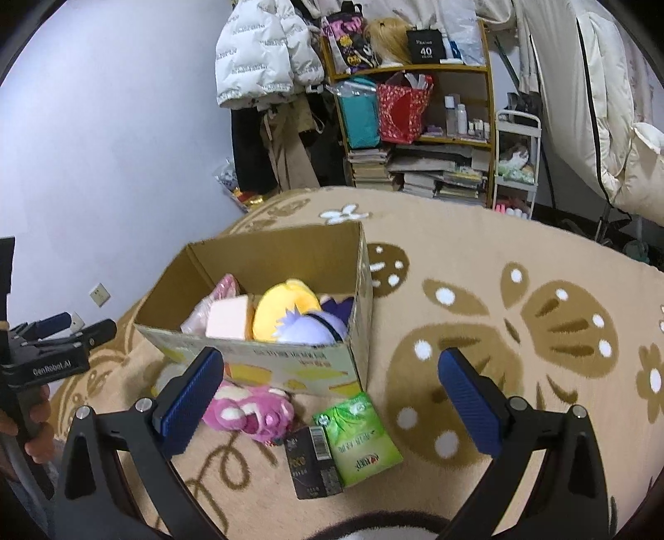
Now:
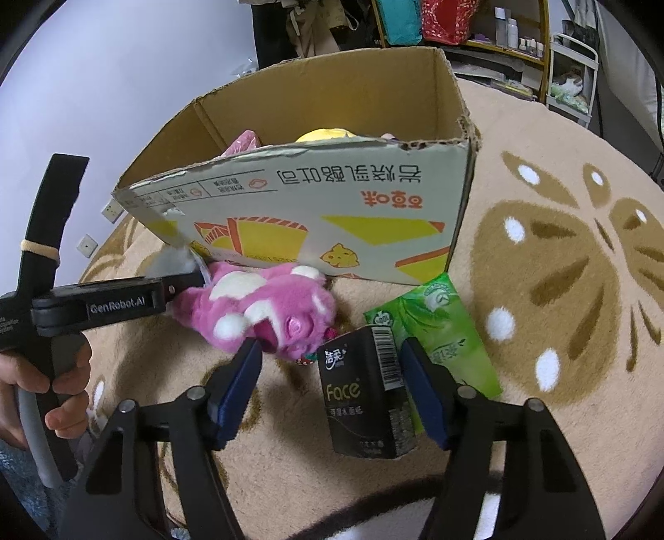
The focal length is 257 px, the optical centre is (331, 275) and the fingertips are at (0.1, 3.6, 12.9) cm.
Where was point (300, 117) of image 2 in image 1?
[268, 269]
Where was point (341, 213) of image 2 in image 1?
[289, 367]
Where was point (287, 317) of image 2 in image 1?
[265, 414]
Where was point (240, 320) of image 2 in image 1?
[238, 411]
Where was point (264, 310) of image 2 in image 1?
[252, 408]
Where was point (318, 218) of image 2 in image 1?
[277, 368]
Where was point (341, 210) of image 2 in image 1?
[289, 366]
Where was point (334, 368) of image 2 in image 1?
[292, 449]
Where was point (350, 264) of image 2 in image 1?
[302, 388]
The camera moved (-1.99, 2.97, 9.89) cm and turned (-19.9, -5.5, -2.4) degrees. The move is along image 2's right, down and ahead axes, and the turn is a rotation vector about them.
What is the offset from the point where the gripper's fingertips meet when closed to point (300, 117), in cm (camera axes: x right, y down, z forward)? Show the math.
Match in image 1: (268, 269)
Lens distortion: too large to triangulate
Depth ~ 21.2 cm
Right of the camera ~ -3.0 cm
Down from the camera ~ -15.2 cm
Offset = (right, down, depth) - fingertips = (-3.0, -15.2, 21.2) - (0.1, 3.6, 12.9) = (-3.1, -18.8, 8.3) cm
Between the fingers? no
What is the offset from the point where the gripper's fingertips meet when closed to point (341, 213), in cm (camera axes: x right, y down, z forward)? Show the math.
Match in image 1: (289, 367)
Lens distortion: too large to triangulate
Depth ~ 11.5 cm
Right of the camera = (x - centre x) * depth / focal length = (341 - 331) * 11.5 / 257 = 0.4 cm
Down from the camera = (y - centre y) * depth / focal length = (213 - 275) * 11.5 / 257 = -2.8 cm
Offset = (right, down, depth) - fingertips = (0.4, -2.8, 11.5) - (0.1, 3.6, 12.9) = (0.3, -6.4, -1.4) cm
Between the fingers? no
